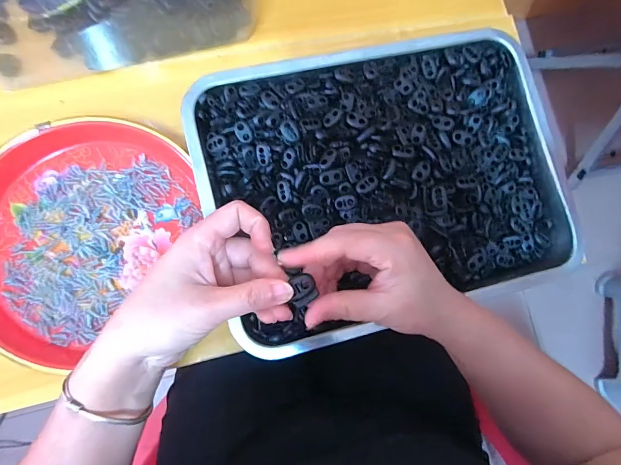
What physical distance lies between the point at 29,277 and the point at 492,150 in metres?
0.462

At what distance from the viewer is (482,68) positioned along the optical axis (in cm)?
39.2

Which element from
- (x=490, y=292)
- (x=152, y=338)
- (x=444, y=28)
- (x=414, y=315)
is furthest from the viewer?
(x=490, y=292)

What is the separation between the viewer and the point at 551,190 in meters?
0.391

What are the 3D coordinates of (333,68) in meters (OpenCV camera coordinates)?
(0.023, -0.163, 0.372)

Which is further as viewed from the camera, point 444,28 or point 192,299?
point 444,28

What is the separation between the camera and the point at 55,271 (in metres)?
0.345

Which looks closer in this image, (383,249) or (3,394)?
(383,249)

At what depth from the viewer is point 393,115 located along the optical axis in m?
0.355

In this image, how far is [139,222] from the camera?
360mm

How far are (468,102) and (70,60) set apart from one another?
40.7cm

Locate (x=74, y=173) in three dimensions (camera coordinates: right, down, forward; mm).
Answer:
(-224, -56, 358)

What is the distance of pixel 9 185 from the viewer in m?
0.351

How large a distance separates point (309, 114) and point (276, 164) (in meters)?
0.057

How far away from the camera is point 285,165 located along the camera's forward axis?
1.139ft

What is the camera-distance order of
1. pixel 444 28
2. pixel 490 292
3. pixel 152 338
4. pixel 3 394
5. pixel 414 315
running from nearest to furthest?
pixel 152 338 → pixel 414 315 → pixel 3 394 → pixel 444 28 → pixel 490 292

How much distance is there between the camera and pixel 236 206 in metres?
0.250

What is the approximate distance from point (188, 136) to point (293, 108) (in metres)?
0.100

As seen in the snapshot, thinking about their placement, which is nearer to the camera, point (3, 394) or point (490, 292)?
point (3, 394)

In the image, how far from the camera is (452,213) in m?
0.355

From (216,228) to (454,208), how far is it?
0.750 feet

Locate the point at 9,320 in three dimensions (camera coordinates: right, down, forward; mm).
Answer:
(-263, 77, 331)

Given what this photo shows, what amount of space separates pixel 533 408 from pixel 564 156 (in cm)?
104.4
